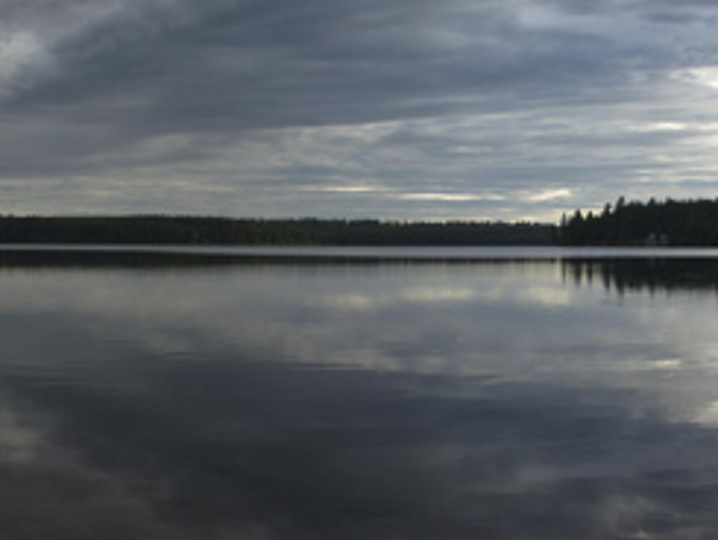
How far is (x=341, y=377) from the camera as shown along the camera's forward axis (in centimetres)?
2319

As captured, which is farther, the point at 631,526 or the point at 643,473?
the point at 643,473

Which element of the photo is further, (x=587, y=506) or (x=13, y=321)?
(x=13, y=321)

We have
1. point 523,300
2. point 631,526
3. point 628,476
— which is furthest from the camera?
point 523,300

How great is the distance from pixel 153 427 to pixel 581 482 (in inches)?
203

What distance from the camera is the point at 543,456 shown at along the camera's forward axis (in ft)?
52.3

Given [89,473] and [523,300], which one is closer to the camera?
[89,473]

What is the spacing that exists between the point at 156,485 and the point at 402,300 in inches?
1407

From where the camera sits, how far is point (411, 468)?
1471 cm

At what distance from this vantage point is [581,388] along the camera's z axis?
2264 centimetres

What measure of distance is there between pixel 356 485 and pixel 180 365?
35.8ft

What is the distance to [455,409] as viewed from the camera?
1960 centimetres

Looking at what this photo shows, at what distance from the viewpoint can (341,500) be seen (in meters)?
12.9

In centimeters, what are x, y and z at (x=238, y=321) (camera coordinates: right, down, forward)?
(-330, 136, 3578)

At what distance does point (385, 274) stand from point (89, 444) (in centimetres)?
6231

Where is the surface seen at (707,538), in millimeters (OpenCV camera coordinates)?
(2807, 2264, 12343)

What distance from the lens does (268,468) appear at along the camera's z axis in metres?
14.1

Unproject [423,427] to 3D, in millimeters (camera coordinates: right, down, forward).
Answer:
(706, 1993, 17706)

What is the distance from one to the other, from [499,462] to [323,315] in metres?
23.9

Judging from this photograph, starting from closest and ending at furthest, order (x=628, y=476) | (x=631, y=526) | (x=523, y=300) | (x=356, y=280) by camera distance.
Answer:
(x=631, y=526)
(x=628, y=476)
(x=523, y=300)
(x=356, y=280)

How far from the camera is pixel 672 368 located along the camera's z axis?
85.8 feet

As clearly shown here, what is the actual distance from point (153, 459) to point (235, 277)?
175 ft

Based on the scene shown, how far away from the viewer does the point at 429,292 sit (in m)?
55.8
